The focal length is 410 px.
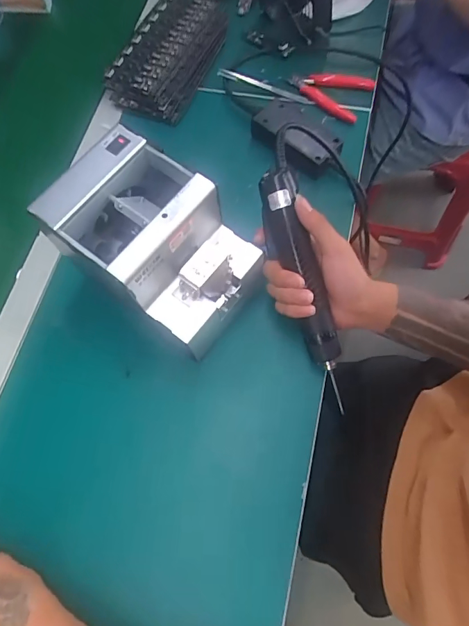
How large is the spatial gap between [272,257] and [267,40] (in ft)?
1.295

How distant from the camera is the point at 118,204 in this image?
0.380m

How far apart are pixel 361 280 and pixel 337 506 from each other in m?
0.311

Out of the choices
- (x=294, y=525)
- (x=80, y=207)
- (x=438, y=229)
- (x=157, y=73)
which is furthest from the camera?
(x=438, y=229)

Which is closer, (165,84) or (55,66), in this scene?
(165,84)

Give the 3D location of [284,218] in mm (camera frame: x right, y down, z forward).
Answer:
(49, -93, 405)

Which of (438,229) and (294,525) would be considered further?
(438,229)

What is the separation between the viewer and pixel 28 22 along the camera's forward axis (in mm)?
688

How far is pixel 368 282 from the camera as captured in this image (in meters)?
0.419

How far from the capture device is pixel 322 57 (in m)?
0.585

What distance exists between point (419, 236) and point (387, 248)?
0.104 m

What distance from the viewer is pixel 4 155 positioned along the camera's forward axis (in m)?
1.040

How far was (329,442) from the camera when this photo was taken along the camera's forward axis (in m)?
0.566

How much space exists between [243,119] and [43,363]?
16.17 inches

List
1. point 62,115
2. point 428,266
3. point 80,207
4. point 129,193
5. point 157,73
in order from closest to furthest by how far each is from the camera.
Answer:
point 80,207
point 129,193
point 157,73
point 62,115
point 428,266

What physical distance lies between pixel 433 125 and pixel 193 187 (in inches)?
23.11

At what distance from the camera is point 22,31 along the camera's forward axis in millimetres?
708

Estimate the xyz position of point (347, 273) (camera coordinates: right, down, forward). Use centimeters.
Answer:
(11.4, -4.0, 41.4)

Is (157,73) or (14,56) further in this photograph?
(14,56)

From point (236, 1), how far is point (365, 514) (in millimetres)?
754

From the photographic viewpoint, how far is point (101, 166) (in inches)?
14.87

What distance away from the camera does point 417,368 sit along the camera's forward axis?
582 mm

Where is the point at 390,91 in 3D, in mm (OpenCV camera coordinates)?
(268, -378, 703)
